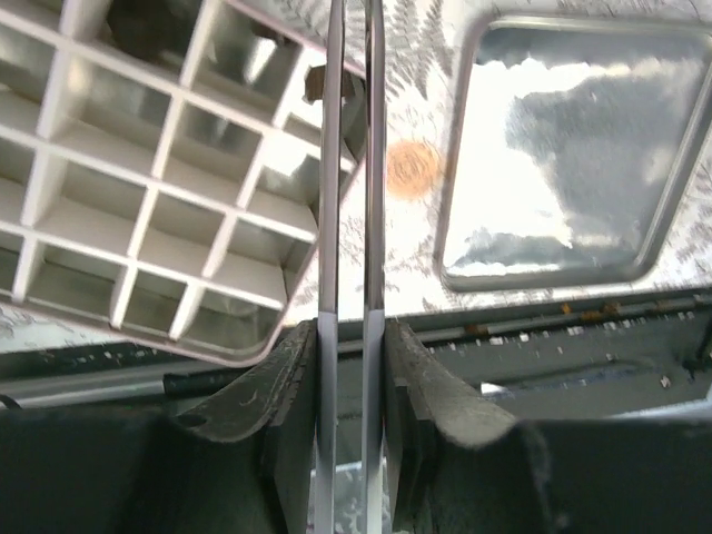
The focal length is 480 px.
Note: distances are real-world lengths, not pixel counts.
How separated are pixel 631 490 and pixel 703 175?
1.391ft

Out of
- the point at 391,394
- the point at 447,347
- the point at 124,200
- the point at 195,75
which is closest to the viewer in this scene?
the point at 391,394

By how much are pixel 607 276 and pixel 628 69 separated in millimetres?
161

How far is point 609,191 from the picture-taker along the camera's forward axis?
34.9 centimetres

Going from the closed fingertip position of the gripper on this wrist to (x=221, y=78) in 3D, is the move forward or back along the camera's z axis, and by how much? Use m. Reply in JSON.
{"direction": "forward", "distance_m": 0.107}

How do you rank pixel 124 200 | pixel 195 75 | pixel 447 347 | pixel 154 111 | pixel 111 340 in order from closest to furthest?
pixel 195 75, pixel 154 111, pixel 124 200, pixel 111 340, pixel 447 347

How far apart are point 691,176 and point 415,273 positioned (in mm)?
222

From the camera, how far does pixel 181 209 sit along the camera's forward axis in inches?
11.56

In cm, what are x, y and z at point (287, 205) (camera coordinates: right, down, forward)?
(-4.1, -3.7, 28.7)

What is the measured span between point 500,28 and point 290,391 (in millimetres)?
269

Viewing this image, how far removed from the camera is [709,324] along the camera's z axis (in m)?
0.443

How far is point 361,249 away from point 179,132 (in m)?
0.137

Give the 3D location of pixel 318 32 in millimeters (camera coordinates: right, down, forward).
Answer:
(-20, -129, 263)

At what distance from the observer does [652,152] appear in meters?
0.340

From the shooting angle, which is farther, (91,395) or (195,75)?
(91,395)

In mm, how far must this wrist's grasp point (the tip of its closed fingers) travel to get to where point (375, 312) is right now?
30

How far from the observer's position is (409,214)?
32.9 cm

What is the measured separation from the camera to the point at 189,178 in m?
0.245

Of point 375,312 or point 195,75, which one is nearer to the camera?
point 375,312

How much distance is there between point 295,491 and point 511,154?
282 millimetres

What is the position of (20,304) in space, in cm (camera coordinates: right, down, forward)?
(-17.5, 1.9, 24.9)

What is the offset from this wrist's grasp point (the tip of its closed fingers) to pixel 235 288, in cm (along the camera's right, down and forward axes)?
(-6.8, -0.8, 12.2)

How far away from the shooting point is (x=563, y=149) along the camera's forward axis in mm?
326

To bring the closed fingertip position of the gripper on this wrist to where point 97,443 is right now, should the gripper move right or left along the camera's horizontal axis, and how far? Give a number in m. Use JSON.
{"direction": "left", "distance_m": 0.017}

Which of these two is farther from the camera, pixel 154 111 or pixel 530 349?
pixel 530 349

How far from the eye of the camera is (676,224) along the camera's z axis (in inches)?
14.96

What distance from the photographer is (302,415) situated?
0.099 m
